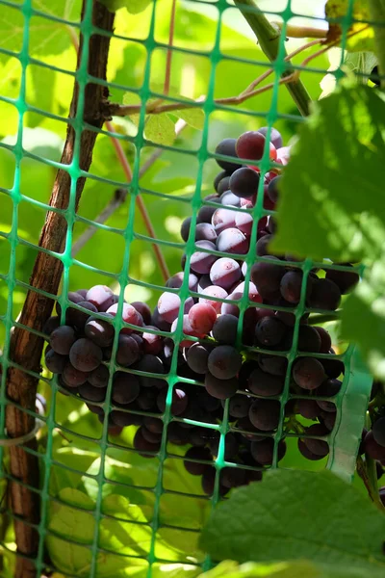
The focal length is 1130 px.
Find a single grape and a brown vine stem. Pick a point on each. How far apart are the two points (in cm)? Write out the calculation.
Single grape: at (268, 277), depth ≈ 57.7 cm
Brown vine stem: at (227, 100), depth ≈ 58.9 cm
Difference in the image plane ≈ 9.4 cm
Depth difference = 58.9 - 57.7 = 1.2 cm
Total distance = √(difference in the image plane² + depth difference²) = √(9.4² + 1.2²) = 9.5 cm
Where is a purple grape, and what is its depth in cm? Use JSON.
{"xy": [224, 362], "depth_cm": 57.5}
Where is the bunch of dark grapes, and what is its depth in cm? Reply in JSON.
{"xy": [216, 336], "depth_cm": 58.9}
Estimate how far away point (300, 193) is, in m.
0.468
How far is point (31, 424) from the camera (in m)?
0.686
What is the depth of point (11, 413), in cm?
67.5
